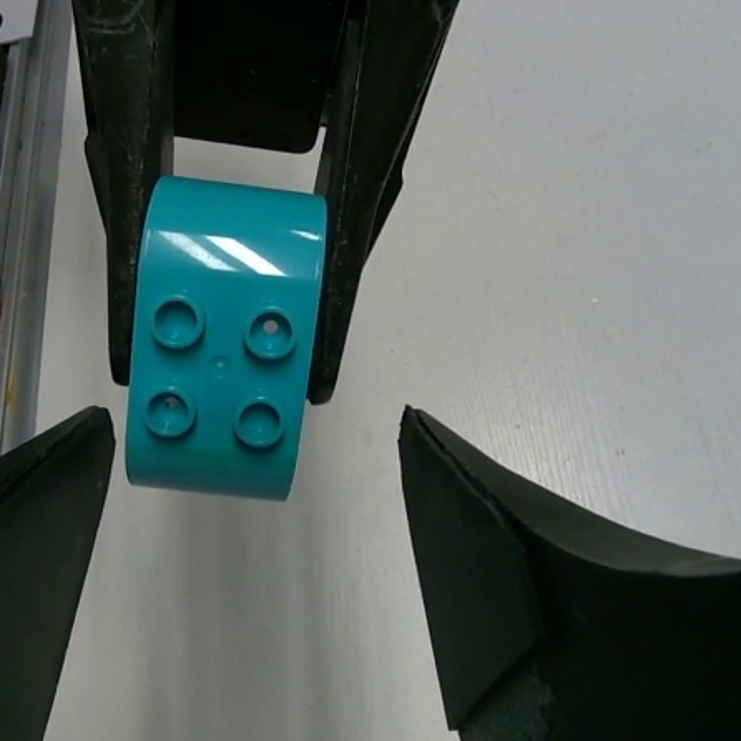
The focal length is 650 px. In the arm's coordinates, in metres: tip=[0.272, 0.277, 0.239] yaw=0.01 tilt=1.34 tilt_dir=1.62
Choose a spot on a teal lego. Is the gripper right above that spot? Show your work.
Teal lego: pixel (233, 255)
Going straight down, the gripper lands at: (255, 424)
Error right in the picture ≈ 0.006 m (measured in the arm's xy plane; from this camera angle, the point appears left of the landing spot)
Error up in the picture ≈ 0.014 m
Picture right, in the arm's axes = (cos(yaw), sin(yaw)) = (cos(0.01), sin(0.01)) = (1.000, 0.010)
Picture up, in the arm's axes = (-sin(yaw), cos(yaw)) = (-0.010, 1.000)
Move = error right × picture right + error up × picture up = 0.006 × (1.000, 0.010) + 0.014 × (-0.010, 1.000) = (0.006, 0.014) m
Target = tip + move = (0.272, 0.277) + (0.006, 0.014) = (0.278, 0.291) m
Length of the move = √(0.006² + 0.014²) = 0.015 m
Lined up (within 0.02 m)? 0.015 < 0.02, so yes
